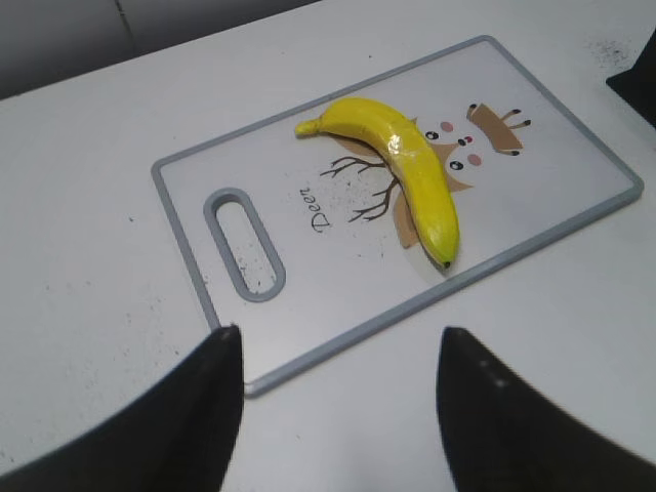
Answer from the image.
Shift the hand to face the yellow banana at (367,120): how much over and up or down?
Right by 2.7 centimetres and up by 1.0 centimetres
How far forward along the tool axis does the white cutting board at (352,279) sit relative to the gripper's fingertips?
24.9 centimetres
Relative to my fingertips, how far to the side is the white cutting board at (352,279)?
Right by 1.2 centimetres
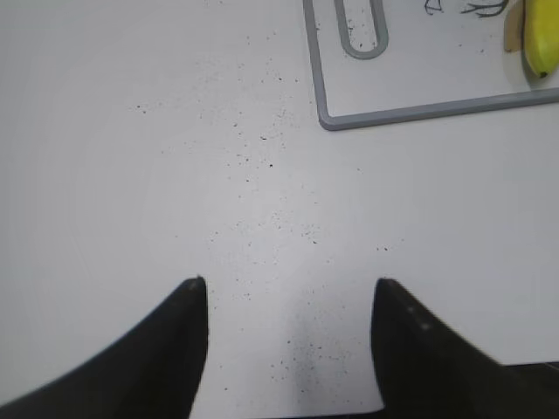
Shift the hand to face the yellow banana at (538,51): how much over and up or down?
Right by 19.1 centimetres and up by 6.0 centimetres
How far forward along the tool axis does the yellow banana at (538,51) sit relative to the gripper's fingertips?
24.7 centimetres
